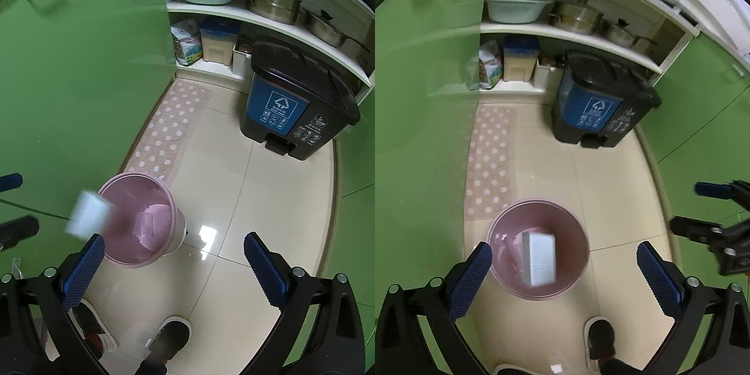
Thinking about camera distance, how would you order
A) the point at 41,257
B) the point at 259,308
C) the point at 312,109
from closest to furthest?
the point at 41,257
the point at 312,109
the point at 259,308

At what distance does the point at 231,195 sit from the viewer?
655mm

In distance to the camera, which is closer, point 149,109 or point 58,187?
point 58,187

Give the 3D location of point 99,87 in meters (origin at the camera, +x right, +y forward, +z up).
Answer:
(-0.226, 0.371, 0.266)

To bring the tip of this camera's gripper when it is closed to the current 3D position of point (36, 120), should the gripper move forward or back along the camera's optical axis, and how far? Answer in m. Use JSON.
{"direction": "forward", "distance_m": 0.107}

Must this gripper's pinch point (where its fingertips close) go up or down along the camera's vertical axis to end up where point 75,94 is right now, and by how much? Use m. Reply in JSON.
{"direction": "up", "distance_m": 0.252}

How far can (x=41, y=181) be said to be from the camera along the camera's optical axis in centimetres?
30.0

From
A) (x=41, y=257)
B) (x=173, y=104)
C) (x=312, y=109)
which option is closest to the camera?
(x=41, y=257)

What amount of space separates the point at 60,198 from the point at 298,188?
33.33 inches

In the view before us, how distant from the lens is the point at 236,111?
0.764 metres

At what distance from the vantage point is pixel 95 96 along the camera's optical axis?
1.237 ft

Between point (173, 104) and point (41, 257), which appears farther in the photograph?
point (173, 104)

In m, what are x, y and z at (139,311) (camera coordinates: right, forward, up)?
(-0.171, 0.538, -0.476)

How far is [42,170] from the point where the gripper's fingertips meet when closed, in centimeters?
36.0

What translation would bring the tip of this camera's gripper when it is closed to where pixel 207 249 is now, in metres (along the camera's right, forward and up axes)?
(0.082, 0.475, -0.183)

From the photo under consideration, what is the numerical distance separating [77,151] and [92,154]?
0.064m

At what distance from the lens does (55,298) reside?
0.150 feet

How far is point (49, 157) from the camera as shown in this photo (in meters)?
0.308

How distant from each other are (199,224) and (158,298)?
31.6 cm

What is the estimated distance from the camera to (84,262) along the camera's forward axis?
0.077 meters

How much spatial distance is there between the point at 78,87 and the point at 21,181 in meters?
0.282

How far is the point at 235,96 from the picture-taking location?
792mm

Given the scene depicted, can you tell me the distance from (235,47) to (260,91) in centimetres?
34.5

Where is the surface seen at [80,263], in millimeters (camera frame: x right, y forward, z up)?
(-54, 73, -40)

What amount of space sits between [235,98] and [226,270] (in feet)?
2.530

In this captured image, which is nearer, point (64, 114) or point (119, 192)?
point (64, 114)

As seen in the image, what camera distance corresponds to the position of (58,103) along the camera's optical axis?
0.271 meters
